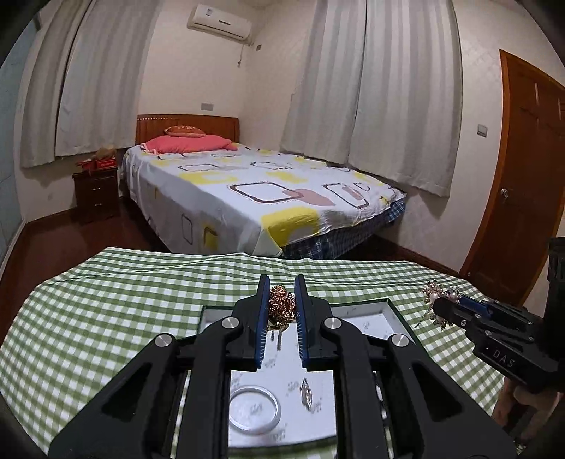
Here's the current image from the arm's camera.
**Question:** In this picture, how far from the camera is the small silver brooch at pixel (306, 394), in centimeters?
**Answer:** 22 cm

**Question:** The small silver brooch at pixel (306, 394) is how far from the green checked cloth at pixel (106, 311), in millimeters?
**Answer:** 348 mm

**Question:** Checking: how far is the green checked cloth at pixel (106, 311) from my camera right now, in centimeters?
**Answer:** 27 cm

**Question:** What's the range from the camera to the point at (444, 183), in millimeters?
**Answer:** 1249 mm

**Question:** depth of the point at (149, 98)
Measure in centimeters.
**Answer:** 170 cm

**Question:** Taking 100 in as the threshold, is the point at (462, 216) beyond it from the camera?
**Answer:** nope

